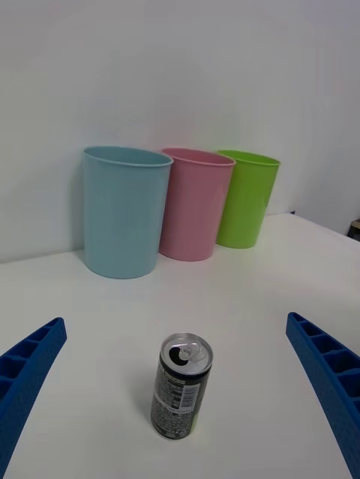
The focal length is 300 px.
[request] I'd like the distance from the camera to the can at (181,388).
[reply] 274 millimeters
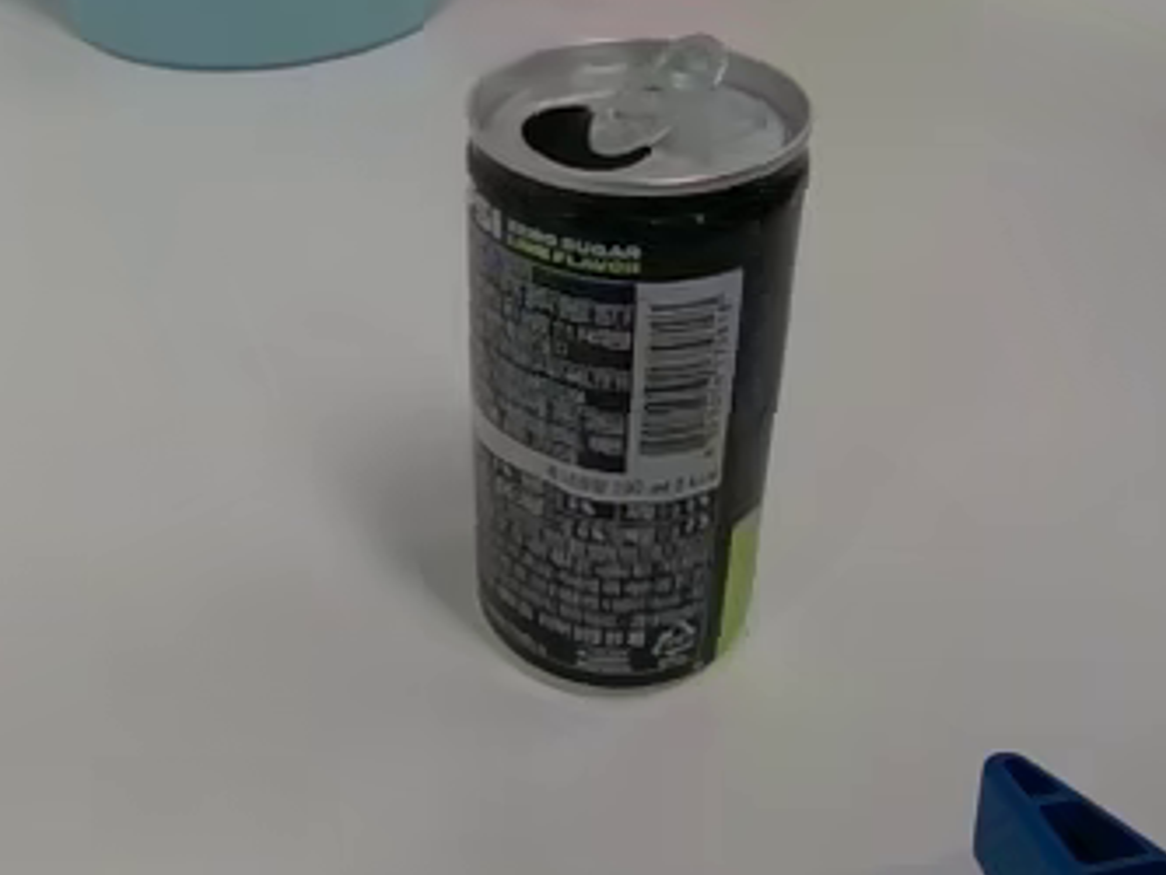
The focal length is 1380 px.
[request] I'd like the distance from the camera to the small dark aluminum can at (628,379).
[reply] 207 millimeters
